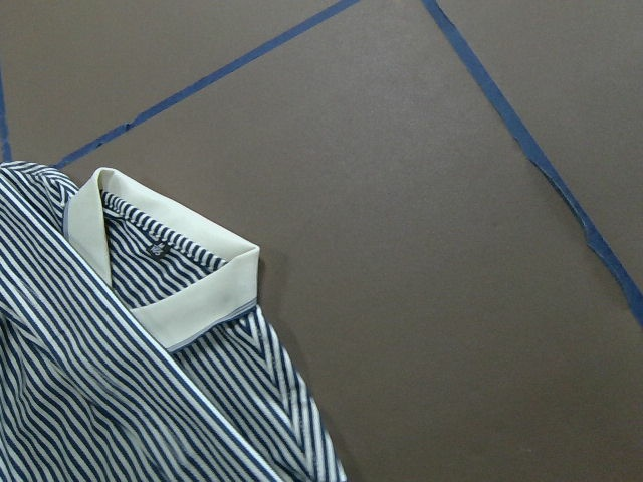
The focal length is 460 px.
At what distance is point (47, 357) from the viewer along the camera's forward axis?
0.315 meters

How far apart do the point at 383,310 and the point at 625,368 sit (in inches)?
5.24

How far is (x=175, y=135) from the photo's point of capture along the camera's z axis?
0.385 m

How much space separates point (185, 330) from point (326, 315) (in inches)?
3.72

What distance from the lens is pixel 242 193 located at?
349 millimetres

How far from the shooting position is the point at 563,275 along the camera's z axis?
26.9 centimetres

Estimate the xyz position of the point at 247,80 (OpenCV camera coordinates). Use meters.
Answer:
(-0.062, -0.131, 0.383)

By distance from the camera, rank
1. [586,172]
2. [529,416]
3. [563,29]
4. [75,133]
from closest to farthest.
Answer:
[529,416] < [586,172] < [563,29] < [75,133]

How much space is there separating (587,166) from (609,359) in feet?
0.381

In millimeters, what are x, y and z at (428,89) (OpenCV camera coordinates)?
(76, -107, 333)

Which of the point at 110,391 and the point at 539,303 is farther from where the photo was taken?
the point at 110,391

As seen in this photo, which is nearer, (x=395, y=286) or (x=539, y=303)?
(x=539, y=303)

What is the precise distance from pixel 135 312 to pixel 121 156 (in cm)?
15.1

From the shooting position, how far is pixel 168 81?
40.7 centimetres

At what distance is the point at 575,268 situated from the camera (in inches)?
10.57

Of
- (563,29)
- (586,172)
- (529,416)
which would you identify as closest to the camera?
(529,416)

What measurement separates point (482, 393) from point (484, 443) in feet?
0.086

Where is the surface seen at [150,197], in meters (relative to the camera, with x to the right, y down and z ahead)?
(-0.132, -0.032, 0.355)

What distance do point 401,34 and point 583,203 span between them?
0.182m

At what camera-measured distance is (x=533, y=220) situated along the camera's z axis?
284 millimetres

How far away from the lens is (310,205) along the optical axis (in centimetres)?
33.0

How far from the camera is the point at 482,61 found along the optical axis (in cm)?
32.8

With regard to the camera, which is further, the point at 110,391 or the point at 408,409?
the point at 110,391
